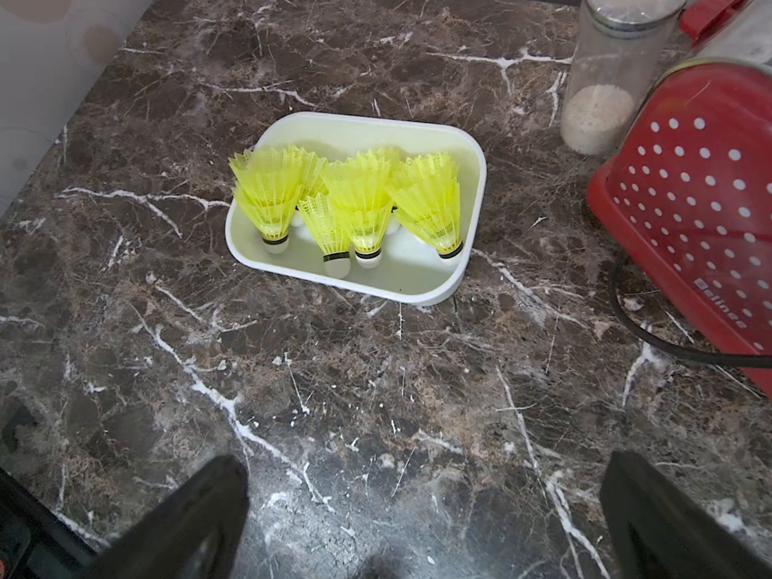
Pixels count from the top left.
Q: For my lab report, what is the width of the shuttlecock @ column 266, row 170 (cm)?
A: Looks like 5.9 cm.
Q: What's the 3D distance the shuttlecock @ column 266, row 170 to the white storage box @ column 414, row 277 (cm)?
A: About 17.7 cm apart.
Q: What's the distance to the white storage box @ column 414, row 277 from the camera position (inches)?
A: Looks like 15.3 in.
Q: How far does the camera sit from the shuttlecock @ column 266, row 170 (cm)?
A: The depth is 37.9 cm.
